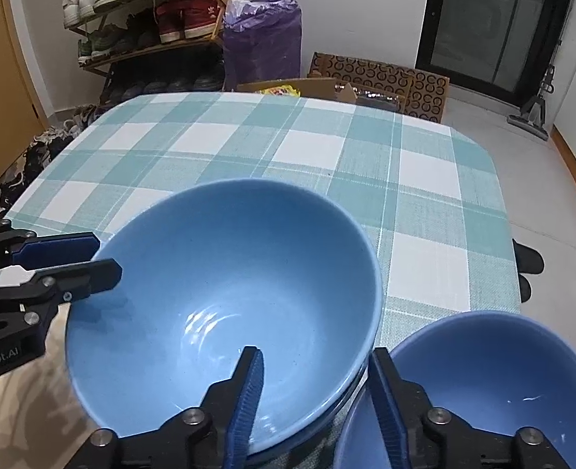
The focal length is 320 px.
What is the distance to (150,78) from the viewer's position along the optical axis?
1094 mm

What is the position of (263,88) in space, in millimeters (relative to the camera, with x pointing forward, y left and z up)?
(884, 78, 438)

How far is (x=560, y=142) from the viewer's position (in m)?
1.253

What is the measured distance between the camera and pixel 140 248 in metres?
0.196

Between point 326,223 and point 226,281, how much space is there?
87 millimetres

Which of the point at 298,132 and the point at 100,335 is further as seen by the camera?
the point at 298,132

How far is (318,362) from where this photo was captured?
0.179 meters

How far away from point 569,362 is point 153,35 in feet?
4.196

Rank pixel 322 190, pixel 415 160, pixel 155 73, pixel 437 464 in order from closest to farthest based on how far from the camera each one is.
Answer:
pixel 437 464 → pixel 322 190 → pixel 415 160 → pixel 155 73

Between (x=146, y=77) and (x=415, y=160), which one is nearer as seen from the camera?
(x=415, y=160)

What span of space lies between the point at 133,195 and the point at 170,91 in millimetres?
871

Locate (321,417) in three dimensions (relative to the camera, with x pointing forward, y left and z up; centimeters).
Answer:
(10.3, -1.2, -6.7)

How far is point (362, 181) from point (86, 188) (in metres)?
0.362

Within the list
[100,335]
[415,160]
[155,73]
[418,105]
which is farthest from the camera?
[155,73]

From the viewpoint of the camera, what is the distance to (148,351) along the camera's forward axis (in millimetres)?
180

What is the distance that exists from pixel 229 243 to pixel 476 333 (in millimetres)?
170

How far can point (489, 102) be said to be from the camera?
1.456m

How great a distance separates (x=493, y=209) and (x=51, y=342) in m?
0.483

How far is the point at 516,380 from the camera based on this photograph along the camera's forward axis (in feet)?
0.479

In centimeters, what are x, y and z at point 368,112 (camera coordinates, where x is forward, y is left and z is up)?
(45.6, -11.9, 19.2)

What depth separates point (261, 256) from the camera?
8.73 inches

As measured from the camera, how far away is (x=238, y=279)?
0.226 metres

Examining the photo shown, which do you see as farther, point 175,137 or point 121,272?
point 175,137
